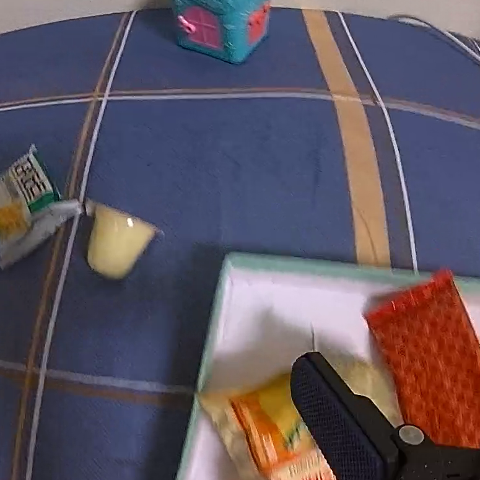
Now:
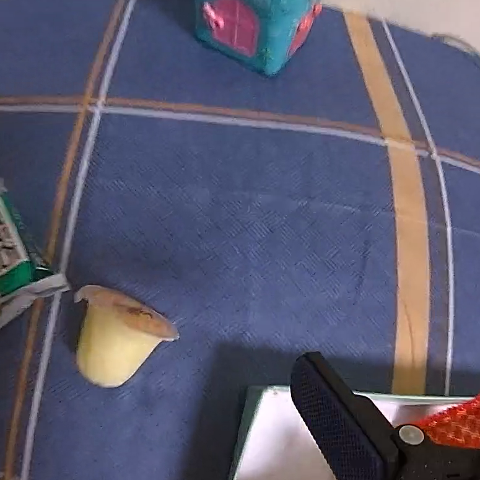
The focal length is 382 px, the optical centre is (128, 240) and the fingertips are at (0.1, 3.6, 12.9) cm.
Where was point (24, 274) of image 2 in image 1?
[50, 199]
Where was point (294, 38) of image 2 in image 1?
[249, 30]
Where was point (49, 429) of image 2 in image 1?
[66, 323]
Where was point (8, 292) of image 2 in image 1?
[38, 211]
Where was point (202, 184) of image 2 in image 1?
[182, 140]
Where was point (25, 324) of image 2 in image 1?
[50, 247]
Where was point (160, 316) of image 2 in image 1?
[151, 224]
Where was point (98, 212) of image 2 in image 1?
[105, 164]
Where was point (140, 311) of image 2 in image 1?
[136, 218]
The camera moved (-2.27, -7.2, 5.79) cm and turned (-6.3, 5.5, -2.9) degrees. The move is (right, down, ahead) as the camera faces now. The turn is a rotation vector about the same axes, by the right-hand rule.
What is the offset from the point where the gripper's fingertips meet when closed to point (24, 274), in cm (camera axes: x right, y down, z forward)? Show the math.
Match in image 1: (50, 199)
Lens distortion: small
With the camera's turn undone = (50, 199) rotated by (6.3, -5.5, 2.9) degrees = (12, 149)
Shift in y = 149 − 274 = -125 px
Pixels from centre = 149 − 240 = -91 px
Depth = (focal length × move down − pixels from centre × move ahead) ÷ shift = (382 × (-7.2) − (-91) × 5.79) ÷ (-125) = (-2750.4 − (-526.89)) ÷ (-125) = -2223.51 ÷ (-125) = 17.8 cm
Right of the camera ≈ -5.0 cm
Down from the camera ≈ 1.6 cm
From the fingertips = (right, down, depth) − fingertips = (-5.0, 1.6, 17.8) − (0.1, 3.6, 12.9) = (-5.1, -2.0, 4.9) cm
Is that point where the fingertips would close? no
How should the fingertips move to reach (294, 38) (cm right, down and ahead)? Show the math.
Match in image 1: (249, 30)
Lens distortion: noticeable, but triangulation still works here
With the camera's turn undone = (249, 30) rotated by (6.3, -5.5, 2.9) degrees = (228, -16)
Shift in x = 228 − 294 = -66 px
Pixels from centre = 228 − 128 = 100 px
Depth = (focal length × move right − pixels from centre × move ahead) ÷ shift = (382 × (-2.27) − 100 × 5.79) ÷ (-66) = (-867.14 − 579) ÷ (-66) = -1446.14 ÷ (-66) = 21.9 cm
Right of the camera ≈ 11.4 cm
Down from the camera ≈ -14.0 cm
From the fingertips = (right, down, depth) − fingertips = (11.4, -14.0, 21.9) − (0.1, 3.6, 12.9) = (11.3, -17.6, 9.0) cm
Is that point where the fingertips would close? no
